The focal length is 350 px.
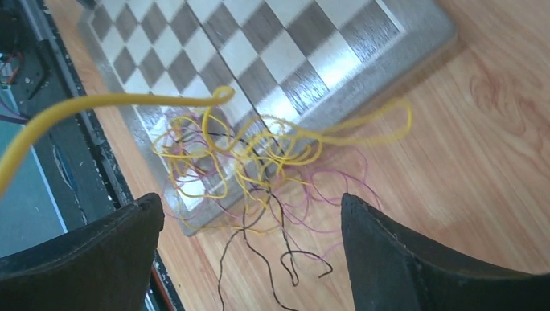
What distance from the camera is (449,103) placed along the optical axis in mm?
240

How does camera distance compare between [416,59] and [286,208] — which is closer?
[416,59]

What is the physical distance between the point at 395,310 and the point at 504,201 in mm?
188

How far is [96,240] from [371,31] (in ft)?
0.70

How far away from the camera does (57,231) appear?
0.50m

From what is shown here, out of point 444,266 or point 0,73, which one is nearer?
point 444,266

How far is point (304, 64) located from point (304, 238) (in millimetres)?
147

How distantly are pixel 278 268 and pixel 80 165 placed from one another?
12.51 inches

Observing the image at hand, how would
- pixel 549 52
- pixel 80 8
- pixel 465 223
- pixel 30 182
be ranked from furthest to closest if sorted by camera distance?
pixel 30 182 → pixel 80 8 → pixel 465 223 → pixel 549 52

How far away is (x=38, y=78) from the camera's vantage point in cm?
47.9

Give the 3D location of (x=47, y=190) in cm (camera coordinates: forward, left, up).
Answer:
(50.4, 34.6, -5.2)

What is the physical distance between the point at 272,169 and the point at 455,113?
13.9 cm

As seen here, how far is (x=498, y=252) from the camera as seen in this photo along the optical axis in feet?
0.77

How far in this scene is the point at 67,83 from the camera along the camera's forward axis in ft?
1.55

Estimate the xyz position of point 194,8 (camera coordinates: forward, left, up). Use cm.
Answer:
(30.9, 7.2, 13.2)

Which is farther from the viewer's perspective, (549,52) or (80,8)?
(80,8)

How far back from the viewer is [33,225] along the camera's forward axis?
0.54 meters

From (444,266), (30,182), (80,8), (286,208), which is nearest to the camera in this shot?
(444,266)

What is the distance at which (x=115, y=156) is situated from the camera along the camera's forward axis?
16.76 inches

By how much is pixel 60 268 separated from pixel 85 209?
44.5 cm

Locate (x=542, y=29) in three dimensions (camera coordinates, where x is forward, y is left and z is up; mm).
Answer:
(213, -160, 75)

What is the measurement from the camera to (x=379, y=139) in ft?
0.87

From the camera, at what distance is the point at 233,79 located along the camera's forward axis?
0.968ft
